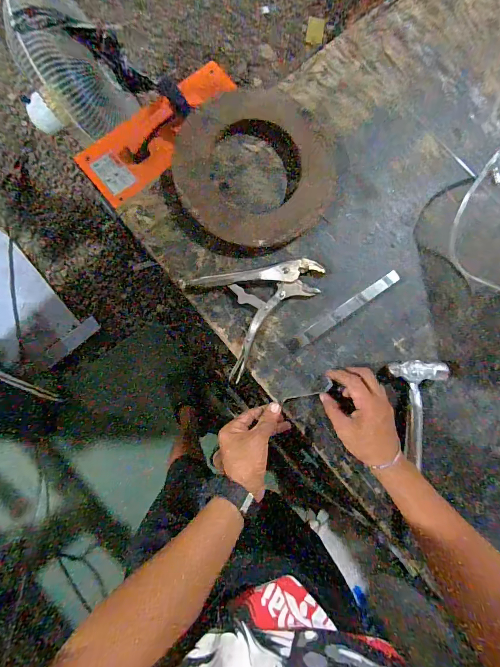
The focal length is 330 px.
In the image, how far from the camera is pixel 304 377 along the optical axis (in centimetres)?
51.7

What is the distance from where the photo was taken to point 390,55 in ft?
1.778

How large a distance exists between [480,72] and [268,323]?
1.830ft

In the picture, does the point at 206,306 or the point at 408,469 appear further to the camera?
the point at 206,306

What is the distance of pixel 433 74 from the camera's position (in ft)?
1.799

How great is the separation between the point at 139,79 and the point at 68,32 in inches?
7.63

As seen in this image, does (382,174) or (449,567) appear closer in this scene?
(449,567)

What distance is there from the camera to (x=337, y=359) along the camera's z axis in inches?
20.57

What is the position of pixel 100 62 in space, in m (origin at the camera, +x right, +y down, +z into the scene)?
(-0.386, -0.698, 0.850)

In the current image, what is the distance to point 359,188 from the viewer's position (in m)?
0.537

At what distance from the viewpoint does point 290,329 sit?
515 millimetres

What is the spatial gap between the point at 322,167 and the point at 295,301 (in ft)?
0.714

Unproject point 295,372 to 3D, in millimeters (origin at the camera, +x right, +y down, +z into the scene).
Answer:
(71, 61, 515)

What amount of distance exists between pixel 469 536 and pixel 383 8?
769mm

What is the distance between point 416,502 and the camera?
1.333 ft

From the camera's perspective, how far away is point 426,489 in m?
0.406

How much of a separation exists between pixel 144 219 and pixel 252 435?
359 millimetres

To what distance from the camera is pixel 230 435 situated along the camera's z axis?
0.460 meters

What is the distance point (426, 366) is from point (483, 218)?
26.0cm

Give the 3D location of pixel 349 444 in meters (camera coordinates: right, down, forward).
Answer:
(0.137, 0.153, 0.453)
